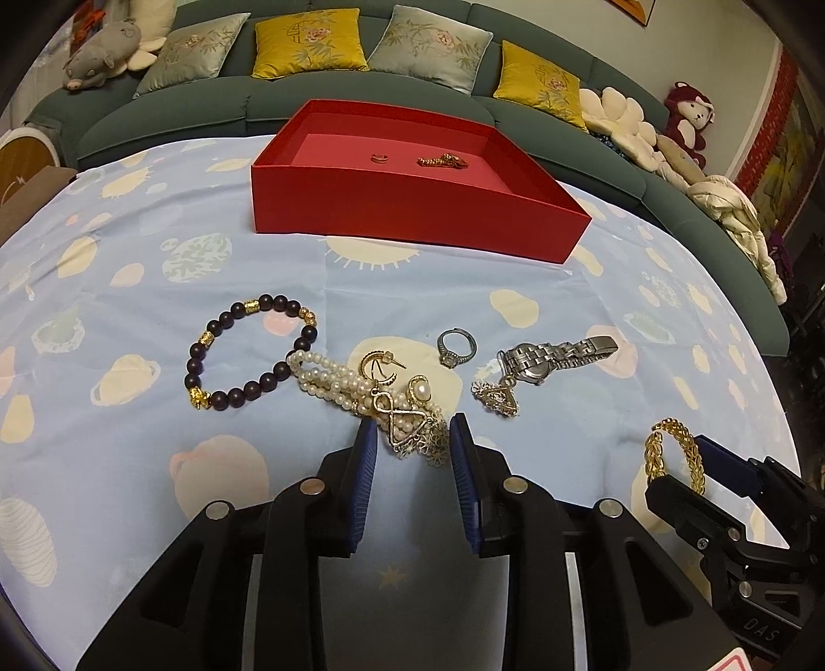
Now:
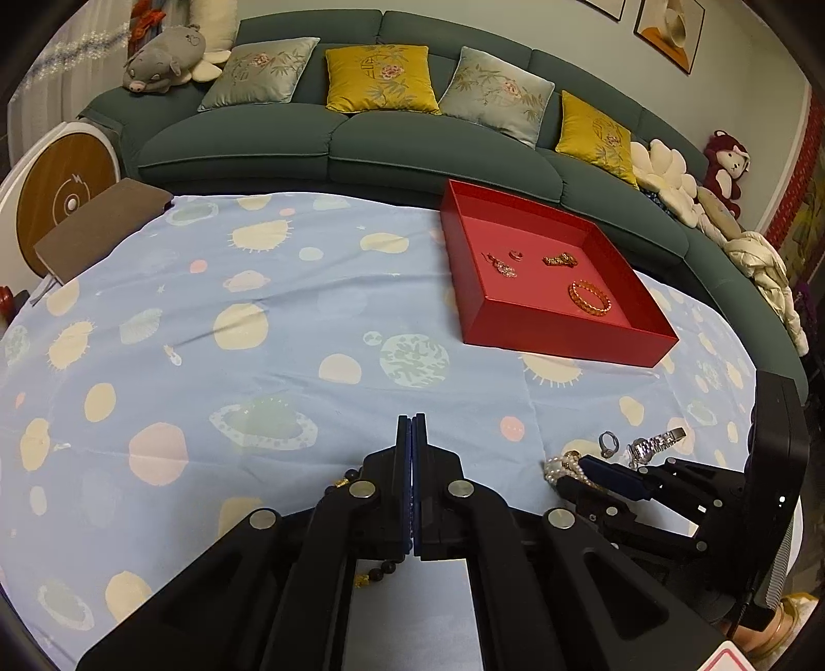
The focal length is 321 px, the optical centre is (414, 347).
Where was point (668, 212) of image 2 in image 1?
[622, 155]
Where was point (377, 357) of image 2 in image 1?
[164, 260]
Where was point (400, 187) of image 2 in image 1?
hidden
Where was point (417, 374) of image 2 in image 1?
[193, 269]
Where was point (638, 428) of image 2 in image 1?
[525, 331]
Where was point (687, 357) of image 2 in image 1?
[626, 265]
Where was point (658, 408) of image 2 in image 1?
[568, 311]
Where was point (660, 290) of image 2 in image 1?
[593, 203]
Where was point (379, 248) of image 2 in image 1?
[220, 170]
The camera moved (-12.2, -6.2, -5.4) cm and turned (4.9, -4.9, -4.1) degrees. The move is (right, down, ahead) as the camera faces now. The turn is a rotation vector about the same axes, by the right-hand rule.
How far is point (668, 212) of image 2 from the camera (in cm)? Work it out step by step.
In image 1: (622, 155)
Lens distortion: too large to triangulate
Estimated depth ≈ 100.0 cm
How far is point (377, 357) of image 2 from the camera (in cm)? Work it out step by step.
In image 1: (164, 260)
Lens distortion: too large to triangulate
Estimated depth ≈ 23.1 cm
